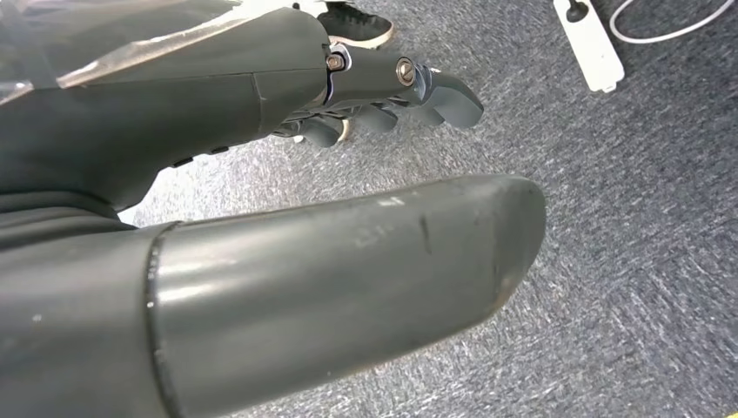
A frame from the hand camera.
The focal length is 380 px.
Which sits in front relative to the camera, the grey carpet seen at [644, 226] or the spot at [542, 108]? grey carpet seen at [644, 226]
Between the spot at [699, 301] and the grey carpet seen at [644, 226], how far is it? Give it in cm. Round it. 10
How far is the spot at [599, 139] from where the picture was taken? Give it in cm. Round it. 55
